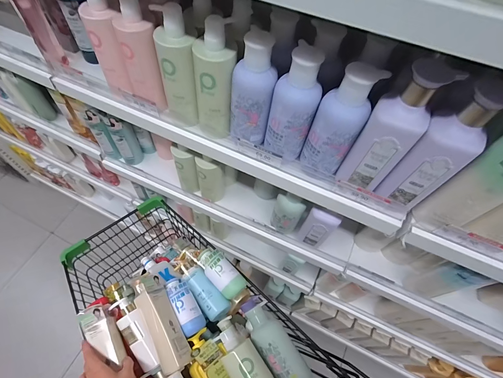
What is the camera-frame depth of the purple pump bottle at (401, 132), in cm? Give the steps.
Opposite edges: (443, 60), (349, 184)
Real size across the line of sight ≈ 24.4 cm
Size in the image = √((443 - 349)² + (184 - 60)²) = 156 px
Focal length ≈ 260 px
Distance = focal length × real size / size in the image = 260 × 24.4 / 156 = 40.7 cm
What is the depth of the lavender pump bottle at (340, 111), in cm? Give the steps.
Opposite edges: (368, 64), (313, 169)
Real size across the line of sight ≈ 20.1 cm
Size in the image = √((368 - 313)² + (169 - 64)²) = 119 px
Distance = focal length × real size / size in the image = 260 × 20.1 / 119 = 43.9 cm
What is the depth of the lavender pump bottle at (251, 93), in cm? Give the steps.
Opposite edges: (265, 31), (240, 139)
Real size across the line of sight ≈ 20.3 cm
Size in the image = √((265 - 240)² + (139 - 31)²) = 111 px
Distance = focal length × real size / size in the image = 260 × 20.3 / 111 = 47.5 cm
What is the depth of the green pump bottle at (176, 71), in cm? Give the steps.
Opposite edges: (167, 2), (192, 126)
Real size across the line of sight ≈ 24.7 cm
Size in the image = √((192 - 167)² + (126 - 2)²) = 126 px
Distance = focal length × real size / size in the image = 260 × 24.7 / 126 = 51.0 cm
